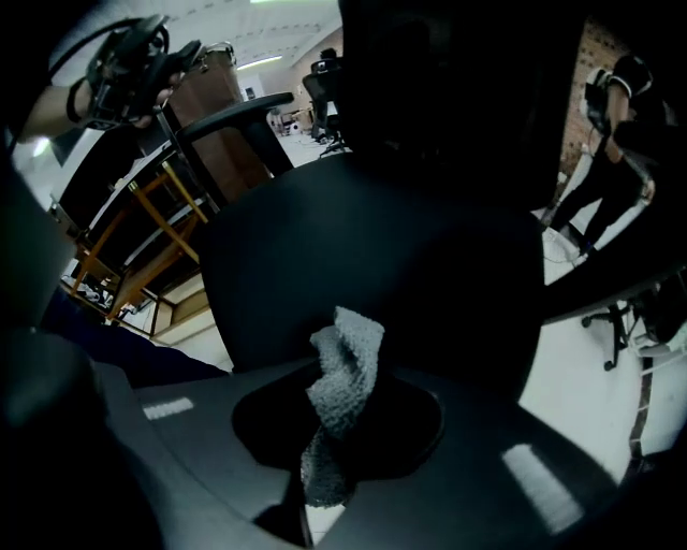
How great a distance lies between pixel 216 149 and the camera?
1.590 ft

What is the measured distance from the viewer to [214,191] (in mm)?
580

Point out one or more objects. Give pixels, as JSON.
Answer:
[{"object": "grey terry cloth", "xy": [345, 386]}, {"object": "seat", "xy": [376, 258]}]

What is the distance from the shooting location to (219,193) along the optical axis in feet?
1.971

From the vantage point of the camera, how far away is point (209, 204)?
60.0 centimetres
